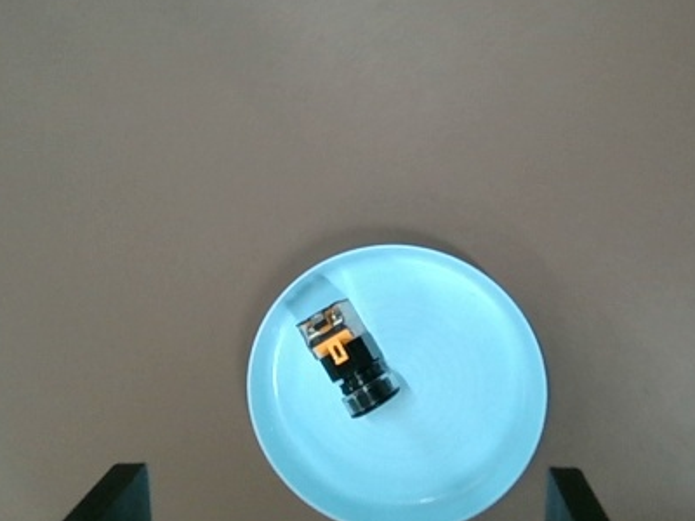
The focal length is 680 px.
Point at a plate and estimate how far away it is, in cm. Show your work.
Pixel: (416, 466)
Edges: (247, 389), (546, 389)
Size in the image = 546 - 247 = 299 px
Real size ≈ 18.9 cm
Depth = focal length × real size / size in the image = 680 × 18.9 / 299 = 43.0 cm
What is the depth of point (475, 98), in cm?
41.1
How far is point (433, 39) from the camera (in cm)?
40.8
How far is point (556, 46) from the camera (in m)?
0.403
